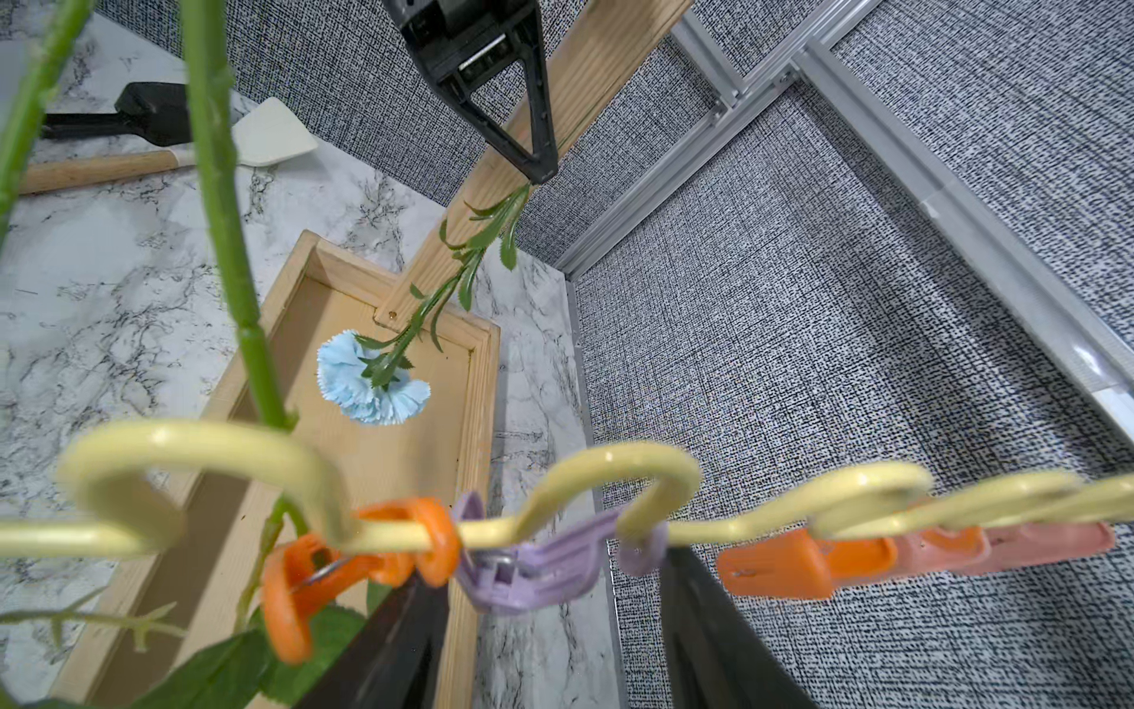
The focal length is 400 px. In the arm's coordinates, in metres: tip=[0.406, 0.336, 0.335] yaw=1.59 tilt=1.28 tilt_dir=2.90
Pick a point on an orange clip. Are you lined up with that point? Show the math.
Orange clip: pixel (297, 594)
Going straight down, the gripper lands at: (555, 570)
Error right in the picture ≈ -0.047 m
Error up in the picture ≈ -0.007 m
Picture right, in the arm's axes = (cos(yaw), sin(yaw)) = (cos(1.59), sin(1.59)) = (-0.019, 1.000)
Picture up, in the arm's axes = (-sin(yaw), cos(yaw)) = (-1.000, -0.019)
Move = error right · picture right + error up · picture up = -0.047 · (-0.019, 1.000) + (-0.007) · (-1.000, -0.019) = (0.008, -0.047) m
Target = tip + move = (0.406, 0.336) + (0.008, -0.047) = (0.414, 0.289) m
Length of the move = √(0.008² + (-0.047)²) = 0.048 m
Lined up (within 0.02 m)? 0.048 ≥ 0.02, so no
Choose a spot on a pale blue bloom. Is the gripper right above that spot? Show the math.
Pale blue bloom: pixel (372, 405)
Going straight down, the gripper lands at: (555, 570)
Error right in the picture ≈ -0.018 m
Error up in the picture ≈ 0.111 m
Picture right, in the arm's axes = (cos(yaw), sin(yaw)) = (cos(1.59), sin(1.59)) = (-0.019, 1.000)
Picture up, in the arm's axes = (-sin(yaw), cos(yaw)) = (-1.000, -0.019)
Move = error right · picture right + error up · picture up = -0.018 · (-0.019, 1.000) + 0.111 · (-1.000, -0.019) = (-0.111, -0.020) m
Target = tip + move = (0.406, 0.336) + (-0.111, -0.020) = (0.295, 0.316) m
Length of the move = √((-0.111)² + (-0.020)²) = 0.113 m
Lined up (within 0.02 m)? 0.113 ≥ 0.02, so no
